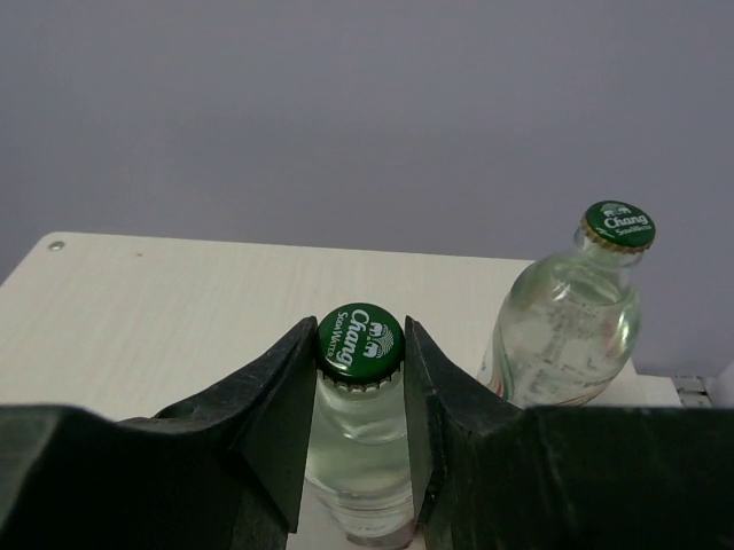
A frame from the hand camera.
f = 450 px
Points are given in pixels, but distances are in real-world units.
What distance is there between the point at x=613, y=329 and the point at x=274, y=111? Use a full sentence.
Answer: In the real scene, the point at x=613, y=329 and the point at x=274, y=111 are separated by 38.3 centimeters, point to point.
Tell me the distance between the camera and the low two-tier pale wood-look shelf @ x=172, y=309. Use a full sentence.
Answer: The camera sees the low two-tier pale wood-look shelf @ x=172, y=309 at a depth of 35.3 centimeters.
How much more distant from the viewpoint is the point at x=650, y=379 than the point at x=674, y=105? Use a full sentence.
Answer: Taking the point at x=674, y=105 as the reference, the point at x=650, y=379 is farther away by 29.8 centimeters.
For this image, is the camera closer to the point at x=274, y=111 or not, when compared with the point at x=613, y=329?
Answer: No.
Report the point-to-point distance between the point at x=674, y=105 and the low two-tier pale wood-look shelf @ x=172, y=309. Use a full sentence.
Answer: The point at x=674, y=105 and the low two-tier pale wood-look shelf @ x=172, y=309 are 48.2 centimeters apart.
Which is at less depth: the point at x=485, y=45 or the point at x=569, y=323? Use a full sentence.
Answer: Of the point at x=485, y=45 and the point at x=569, y=323, the one in front from the camera's view is the point at x=569, y=323.
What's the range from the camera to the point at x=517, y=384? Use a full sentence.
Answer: Seen from the camera, the point at x=517, y=384 lies at a depth of 25.5 centimeters.
